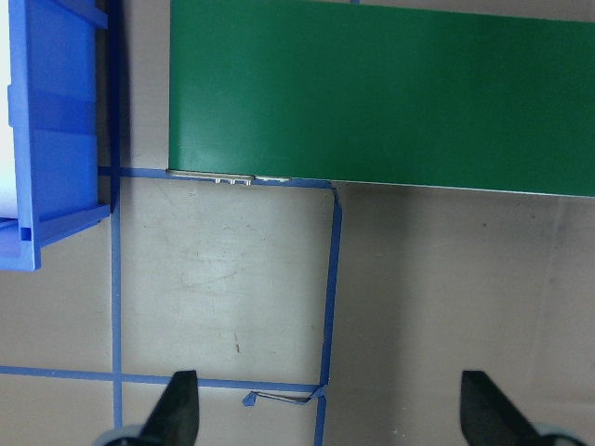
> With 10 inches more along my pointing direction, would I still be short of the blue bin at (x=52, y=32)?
No
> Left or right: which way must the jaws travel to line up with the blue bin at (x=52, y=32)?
Left
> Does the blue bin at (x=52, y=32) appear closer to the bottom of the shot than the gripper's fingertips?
No
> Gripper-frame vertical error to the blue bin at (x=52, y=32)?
7.6 inches up
